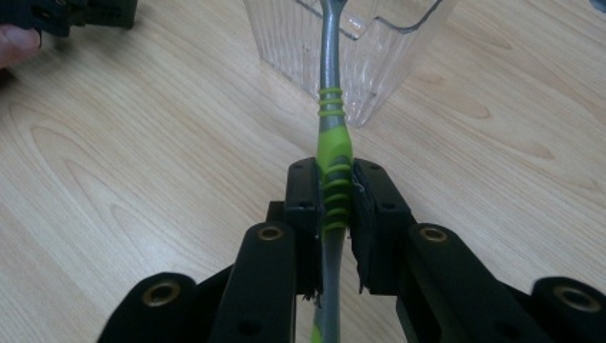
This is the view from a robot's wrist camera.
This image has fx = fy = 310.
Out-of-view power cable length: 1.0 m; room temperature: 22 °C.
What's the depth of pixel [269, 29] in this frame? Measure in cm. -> 19.3cm.
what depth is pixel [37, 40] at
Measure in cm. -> 20.6cm.
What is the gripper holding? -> A grey-and-green toothbrush
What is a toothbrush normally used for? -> Cleaning teeth
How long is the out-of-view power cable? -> 1.0 m
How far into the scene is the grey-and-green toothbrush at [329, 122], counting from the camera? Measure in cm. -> 9.3cm.
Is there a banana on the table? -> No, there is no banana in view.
